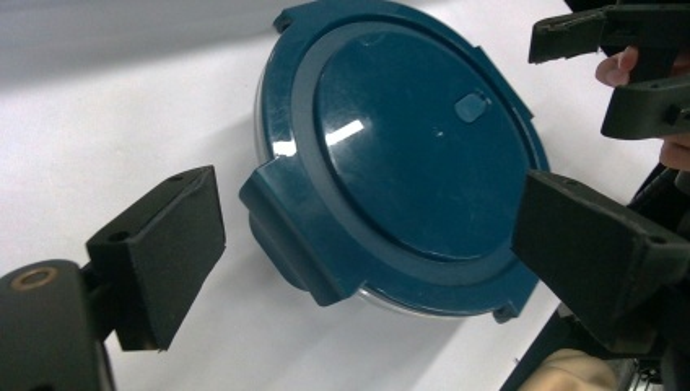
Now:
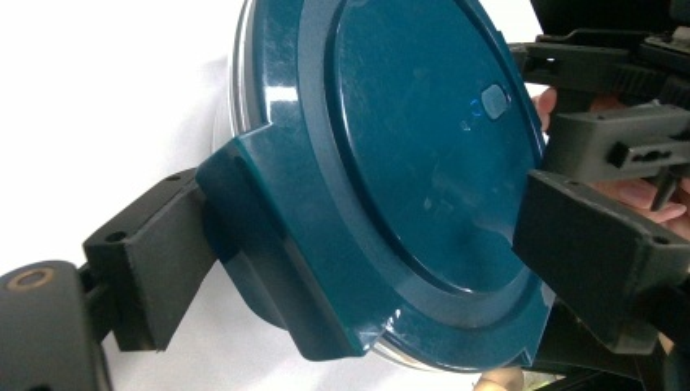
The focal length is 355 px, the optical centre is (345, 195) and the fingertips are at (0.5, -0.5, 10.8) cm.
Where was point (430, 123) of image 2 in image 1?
[405, 137]
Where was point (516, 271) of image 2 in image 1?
[499, 243]
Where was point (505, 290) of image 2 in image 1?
[488, 258]
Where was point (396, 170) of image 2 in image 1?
[374, 174]
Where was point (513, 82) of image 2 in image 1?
[495, 85]
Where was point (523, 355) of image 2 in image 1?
[509, 305]
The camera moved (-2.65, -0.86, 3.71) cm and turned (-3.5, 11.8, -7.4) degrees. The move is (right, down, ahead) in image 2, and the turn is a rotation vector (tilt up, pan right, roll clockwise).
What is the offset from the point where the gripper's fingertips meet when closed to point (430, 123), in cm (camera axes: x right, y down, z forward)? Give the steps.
Same point in image 1: (405, 137)
Lens distortion: small
Without the rotation = (405, 137) rotated by (3.5, -11.8, 7.4) degrees = (340, 119)
Parallax in x = 340 - 430 = -90 px
Pixels from centre = 340 - 345 = -5 px
Depth = (focal length · move right - pixels from centre · move ahead) / parallax = (355 · (-2.65) - (-5) · 3.71) / (-90) = (-940.75 - (-18.55)) / (-90) = -922.2 / (-90) = 10.2 cm
Right of the camera = (x - centre x) · depth / focal length = (430 - 345) · 10.2 / 355 = 2.4 cm
Down from the camera = (y - centre y) · depth / focal length = (123 - 195) · 10.2 / 355 = -2.1 cm
Offset = (right, down, depth) - fingertips = (2.4, -2.1, 10.2) - (0.5, -0.5, 10.8) = (1.9, -1.6, -0.6) cm
Would the fingertips close on that exact spot? maybe
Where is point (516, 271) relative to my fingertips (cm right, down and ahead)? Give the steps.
Same point in image 1: (499, 243)
Lens distortion: small
Without the rotation = (499, 243) rotated by (3.5, -11.8, 7.4) degrees = (412, 232)
Parallax in x = 412 - 516 = -104 px
Pixels from centre = 412 - 345 = 67 px
Depth = (focal length · move right - pixels from centre · move ahead) / parallax = (355 · (-2.65) - 67 · 3.71) / (-104) = (-940.75 - 248.57) / (-104) = -1189.32 / (-104) = 11.4 cm
Right of the camera = (x - centre x) · depth / focal length = (516 - 345) · 11.4 / 355 = 5.5 cm
Down from the camera = (y - centre y) · depth / focal length = (271 - 195) · 11.4 / 355 = 2.4 cm
Offset = (right, down, depth) - fingertips = (5.5, 2.4, 11.4) - (0.5, -0.5, 10.8) = (5.0, 2.9, 0.6) cm
Would the fingertips close on that exact spot? no
